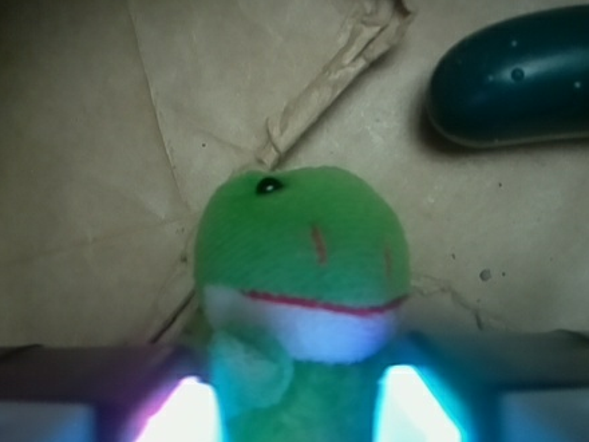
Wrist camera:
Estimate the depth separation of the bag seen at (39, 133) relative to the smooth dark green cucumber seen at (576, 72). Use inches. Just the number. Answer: 0.9
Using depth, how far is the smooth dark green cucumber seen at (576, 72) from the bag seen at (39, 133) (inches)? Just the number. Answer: 4.0
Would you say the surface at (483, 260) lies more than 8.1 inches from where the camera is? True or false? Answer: false
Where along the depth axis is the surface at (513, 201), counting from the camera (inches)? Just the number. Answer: 3.5
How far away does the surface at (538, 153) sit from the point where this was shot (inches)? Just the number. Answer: 3.4
